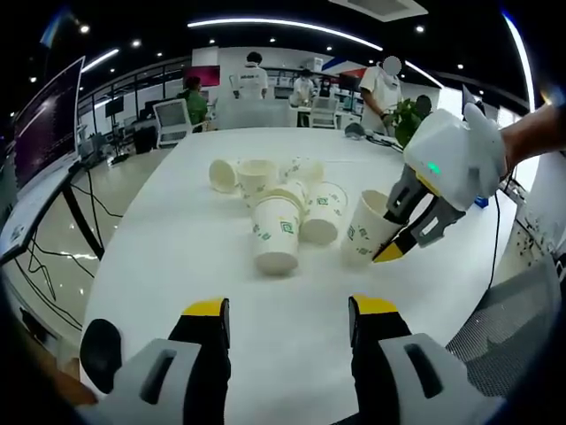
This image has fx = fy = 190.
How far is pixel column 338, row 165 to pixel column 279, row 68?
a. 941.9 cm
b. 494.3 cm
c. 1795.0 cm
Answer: b
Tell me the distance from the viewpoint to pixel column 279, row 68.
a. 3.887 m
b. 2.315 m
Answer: a
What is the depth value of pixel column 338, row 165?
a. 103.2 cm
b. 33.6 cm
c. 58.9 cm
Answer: c
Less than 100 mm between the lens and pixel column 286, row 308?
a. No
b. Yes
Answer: a
